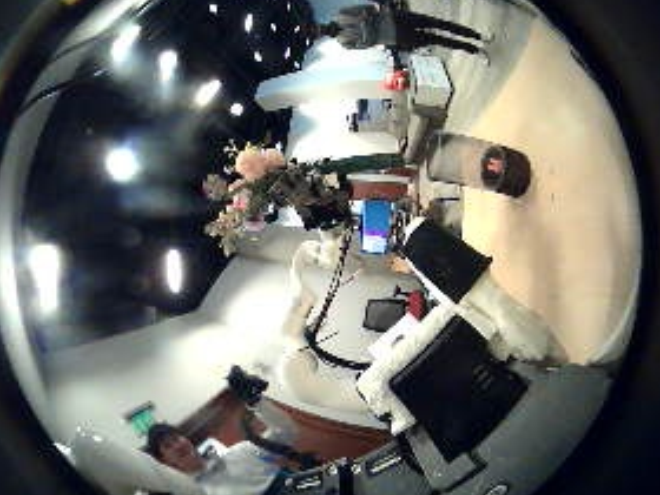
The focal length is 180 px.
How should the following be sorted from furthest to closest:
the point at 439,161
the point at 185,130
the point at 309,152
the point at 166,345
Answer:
the point at 309,152
the point at 185,130
the point at 166,345
the point at 439,161

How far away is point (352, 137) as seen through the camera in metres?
4.54

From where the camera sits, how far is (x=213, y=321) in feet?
7.33

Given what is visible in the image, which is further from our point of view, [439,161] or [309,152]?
[309,152]

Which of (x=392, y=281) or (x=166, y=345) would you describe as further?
(x=392, y=281)

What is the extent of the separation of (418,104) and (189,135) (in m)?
3.72

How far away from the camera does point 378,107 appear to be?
357.8 centimetres

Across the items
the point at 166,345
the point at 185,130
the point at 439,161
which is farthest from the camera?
the point at 185,130

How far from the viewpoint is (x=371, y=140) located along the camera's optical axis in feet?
14.45

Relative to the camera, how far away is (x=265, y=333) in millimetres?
2135

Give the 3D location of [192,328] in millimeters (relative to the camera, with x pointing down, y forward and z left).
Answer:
(1166, 1934, 1921)

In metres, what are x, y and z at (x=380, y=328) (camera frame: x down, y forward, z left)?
(1.030, 2.121, -0.655)

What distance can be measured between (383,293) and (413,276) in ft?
1.97

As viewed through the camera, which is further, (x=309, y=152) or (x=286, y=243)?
(x=309, y=152)

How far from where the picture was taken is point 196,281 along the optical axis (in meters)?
2.75

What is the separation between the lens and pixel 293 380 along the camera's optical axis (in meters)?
0.38

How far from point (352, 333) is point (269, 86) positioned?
561.4cm

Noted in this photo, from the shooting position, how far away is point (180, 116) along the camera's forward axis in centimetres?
183.8

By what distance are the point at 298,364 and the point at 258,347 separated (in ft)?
6.29

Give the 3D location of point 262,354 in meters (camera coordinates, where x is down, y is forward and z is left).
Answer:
(1.262, 1.797, 0.764)

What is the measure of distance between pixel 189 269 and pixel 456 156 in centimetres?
363.3

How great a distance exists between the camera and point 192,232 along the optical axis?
260.7 centimetres

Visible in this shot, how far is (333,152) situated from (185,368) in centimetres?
553.6
